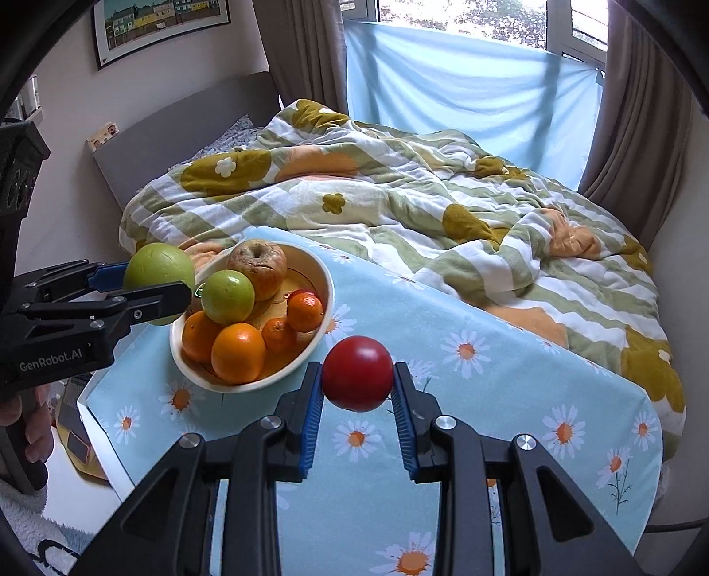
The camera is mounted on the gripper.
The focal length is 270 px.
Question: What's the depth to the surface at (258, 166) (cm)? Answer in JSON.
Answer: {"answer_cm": 77.6}

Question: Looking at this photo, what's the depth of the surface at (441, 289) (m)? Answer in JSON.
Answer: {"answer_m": 0.458}

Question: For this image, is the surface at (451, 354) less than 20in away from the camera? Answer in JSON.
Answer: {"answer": true}

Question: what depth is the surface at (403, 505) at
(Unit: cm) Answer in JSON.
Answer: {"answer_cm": 18.1}

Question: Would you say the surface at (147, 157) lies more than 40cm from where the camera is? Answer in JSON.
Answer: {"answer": true}

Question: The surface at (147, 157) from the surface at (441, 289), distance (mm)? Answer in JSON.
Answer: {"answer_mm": 1267}

